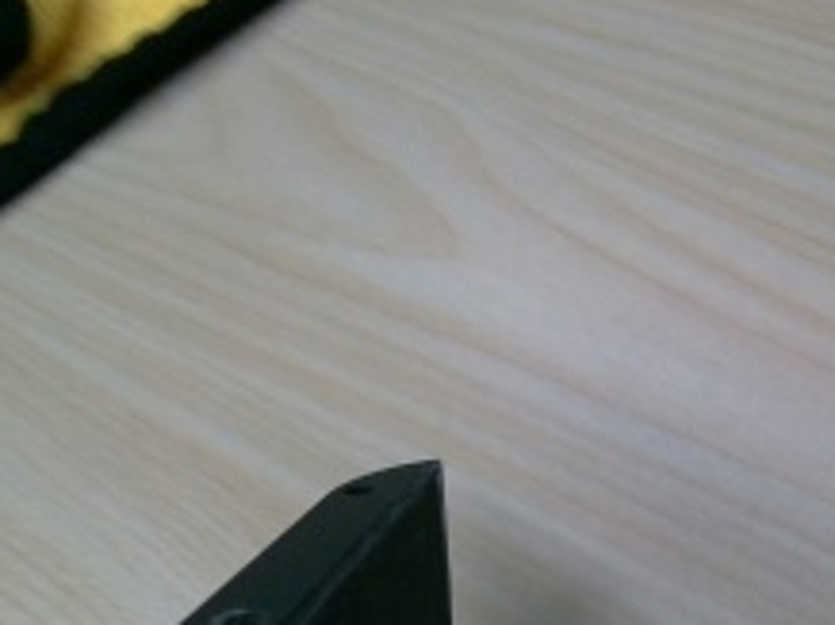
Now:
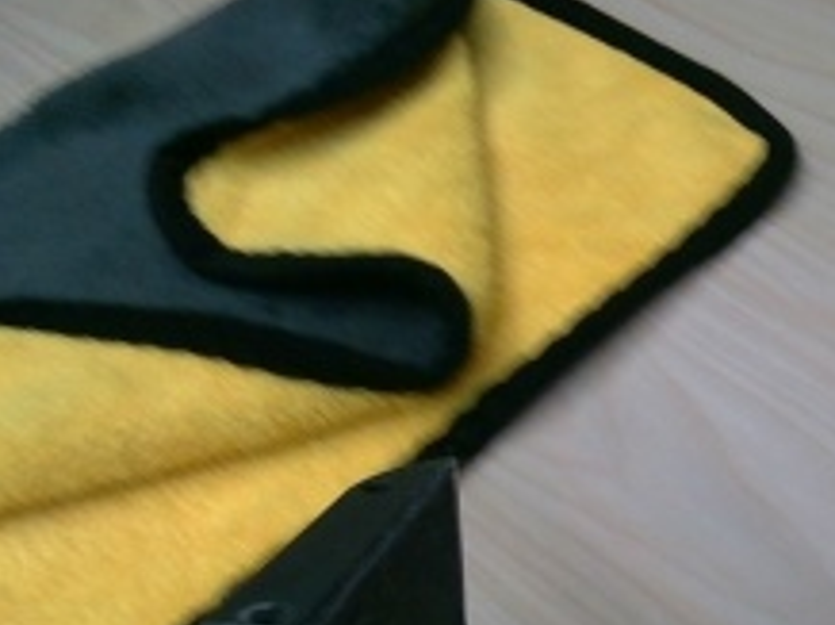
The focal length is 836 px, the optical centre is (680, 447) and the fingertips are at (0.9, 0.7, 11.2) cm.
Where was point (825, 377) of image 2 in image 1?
[444, 49]
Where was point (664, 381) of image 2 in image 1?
[272, 72]
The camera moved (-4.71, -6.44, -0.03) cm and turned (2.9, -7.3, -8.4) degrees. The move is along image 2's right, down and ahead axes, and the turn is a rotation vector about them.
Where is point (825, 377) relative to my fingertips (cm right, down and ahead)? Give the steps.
In image 1: (444, 49)
Lens distortion: small
Without the rotation = (444, 49) rotated by (-2.9, 7.3, 8.4) degrees = (614, 87)
Shift in y = 87 - 377 = -290 px
Pixels from centre = 87 - 447 = -360 px
Depth = (focal length * move down - pixels from centre * move ahead) / shift = (836 * (-6.44) - (-360) * (-0.03)) / (-290) = (-5383.84 - 10.8) / (-290) = -5394.64 / (-290) = 18.6 cm
Right of the camera = (x - centre x) * depth / focal length = (825 - 680) * 18.6 / 836 = 3.2 cm
Down from the camera = (y - centre y) * depth / focal length = (377 - 447) * 18.6 / 836 = -1.6 cm
Offset = (right, down, depth) - fingertips = (3.2, -1.6, 18.6) - (0.9, 0.7, 11.2) = (2.3, -2.3, 7.4) cm
Between the fingers? no
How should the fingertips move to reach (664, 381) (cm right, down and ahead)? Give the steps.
In image 1: (272, 72)
Lens distortion: small
Without the rotation = (272, 72) rotated by (-2.9, 7.3, 8.4) degrees = (455, 94)
Shift in y = 94 - 381 = -287 px
Pixels from centre = 94 - 447 = -353 px
Depth = (focal length * move down - pixels from centre * move ahead) / shift = (836 * (-6.44) - (-353) * (-0.03)) / (-287) = (-5383.84 - 10.59) / (-287) = -5394.43 / (-287) = 18.8 cm
Right of the camera = (x - centre x) * depth / focal length = (664 - 680) * 18.8 / 836 = -0.4 cm
Down from the camera = (y - centre y) * depth / focal length = (381 - 447) * 18.8 / 836 = -1.5 cm
Offset = (right, down, depth) - fingertips = (-0.4, -1.5, 18.8) - (0.9, 0.7, 11.2) = (-1.3, -2.2, 7.6) cm
Between the fingers? no
